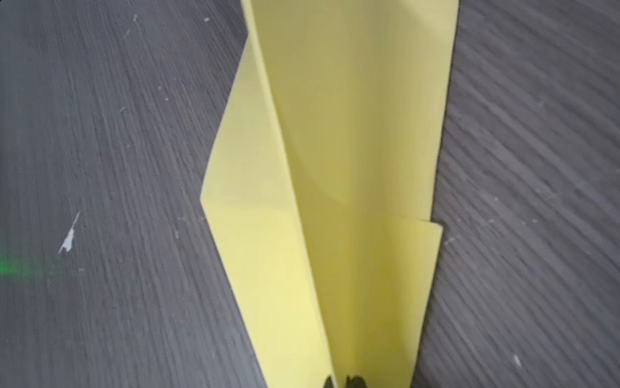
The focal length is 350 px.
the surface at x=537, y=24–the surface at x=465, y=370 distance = 10.0 centimetres
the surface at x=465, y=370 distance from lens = 8.5 centimetres
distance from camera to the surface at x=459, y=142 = 10.3 centimetres
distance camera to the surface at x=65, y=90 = 24.5 centimetres
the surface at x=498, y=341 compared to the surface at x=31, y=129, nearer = the surface at x=498, y=341
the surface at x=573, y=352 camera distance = 7.4 centimetres
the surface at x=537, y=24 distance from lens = 10.1 centimetres
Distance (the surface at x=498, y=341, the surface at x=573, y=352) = 1.6 centimetres
